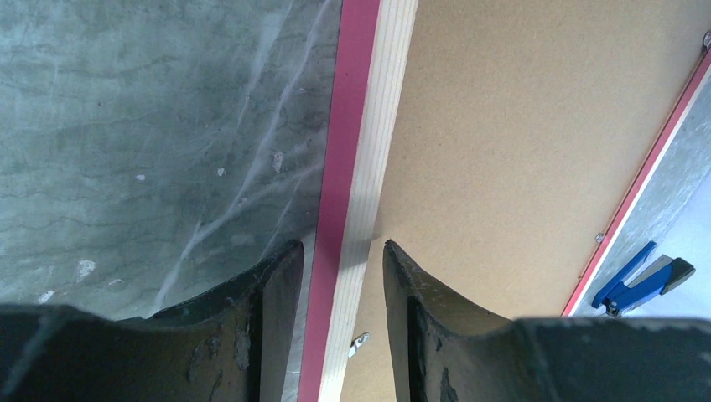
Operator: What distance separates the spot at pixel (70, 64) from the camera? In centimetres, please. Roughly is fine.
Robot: around 9 cm
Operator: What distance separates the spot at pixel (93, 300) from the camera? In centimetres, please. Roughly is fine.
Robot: around 11 cm
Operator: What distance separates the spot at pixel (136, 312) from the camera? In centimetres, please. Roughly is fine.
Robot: around 12 cm
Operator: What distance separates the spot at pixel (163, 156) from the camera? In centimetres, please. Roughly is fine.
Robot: around 11 cm
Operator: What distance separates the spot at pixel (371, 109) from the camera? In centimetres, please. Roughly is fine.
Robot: around 12 cm
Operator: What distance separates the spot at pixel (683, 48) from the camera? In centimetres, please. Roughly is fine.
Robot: around 26 cm
